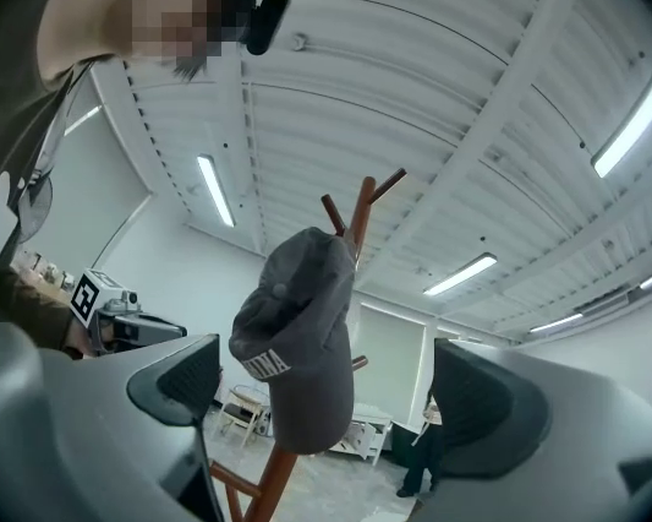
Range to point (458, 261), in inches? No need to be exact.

86

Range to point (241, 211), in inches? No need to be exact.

107

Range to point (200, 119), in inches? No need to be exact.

57

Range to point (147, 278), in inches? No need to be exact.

108

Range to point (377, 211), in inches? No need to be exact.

77

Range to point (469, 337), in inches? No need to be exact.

132

